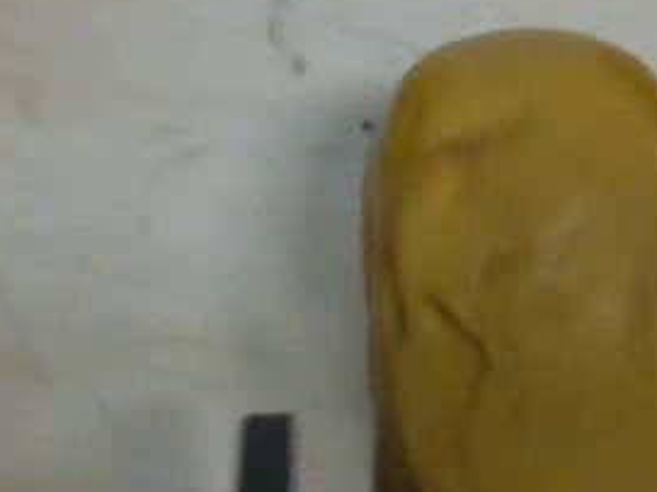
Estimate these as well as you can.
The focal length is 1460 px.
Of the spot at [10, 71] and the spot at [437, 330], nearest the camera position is the spot at [437, 330].
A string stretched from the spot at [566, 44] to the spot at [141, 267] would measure 78 millimeters.
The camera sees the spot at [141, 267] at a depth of 240 millimeters.
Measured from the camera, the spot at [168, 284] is 239 millimeters away.
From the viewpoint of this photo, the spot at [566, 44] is 207 millimeters away.
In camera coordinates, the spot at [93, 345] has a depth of 236 millimeters.
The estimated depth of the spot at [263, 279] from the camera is 239 millimeters.
